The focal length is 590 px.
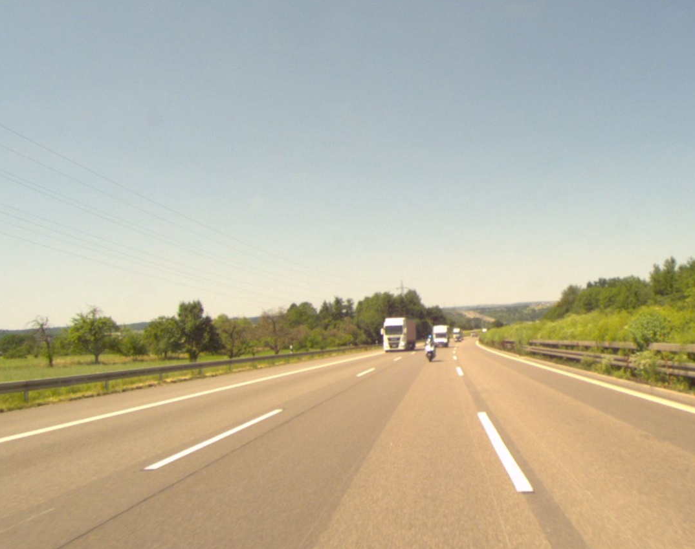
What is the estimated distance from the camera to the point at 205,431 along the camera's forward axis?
1140cm

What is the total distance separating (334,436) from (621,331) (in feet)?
41.8

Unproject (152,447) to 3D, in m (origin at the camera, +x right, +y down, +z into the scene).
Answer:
(-3.13, 2.89, 10.05)

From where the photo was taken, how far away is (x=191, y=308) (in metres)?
72.8

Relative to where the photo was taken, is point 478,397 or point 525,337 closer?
point 478,397

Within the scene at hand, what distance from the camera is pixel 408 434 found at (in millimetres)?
9697

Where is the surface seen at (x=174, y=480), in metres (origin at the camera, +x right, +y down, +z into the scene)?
(-2.07, 2.56, 7.42)

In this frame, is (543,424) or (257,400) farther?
(257,400)

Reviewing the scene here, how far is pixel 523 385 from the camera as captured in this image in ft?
59.7

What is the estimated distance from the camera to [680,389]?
12880 mm

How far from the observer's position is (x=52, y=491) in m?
7.27

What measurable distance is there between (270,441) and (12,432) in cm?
639

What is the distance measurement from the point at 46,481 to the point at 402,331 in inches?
2441

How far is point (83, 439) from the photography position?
37.5 feet

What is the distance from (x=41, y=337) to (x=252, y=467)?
83.0m

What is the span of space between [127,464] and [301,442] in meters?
2.52

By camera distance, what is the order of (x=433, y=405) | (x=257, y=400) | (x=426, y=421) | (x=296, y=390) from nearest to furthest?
(x=426, y=421)
(x=433, y=405)
(x=257, y=400)
(x=296, y=390)

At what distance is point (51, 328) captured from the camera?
3215 inches

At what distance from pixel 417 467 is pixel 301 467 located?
152 centimetres

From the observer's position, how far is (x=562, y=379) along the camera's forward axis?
19.6 metres

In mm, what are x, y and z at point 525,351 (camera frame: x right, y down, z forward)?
(12642, 5408, 39555)

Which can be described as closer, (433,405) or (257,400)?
(433,405)

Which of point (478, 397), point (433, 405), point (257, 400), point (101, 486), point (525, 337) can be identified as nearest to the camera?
point (101, 486)
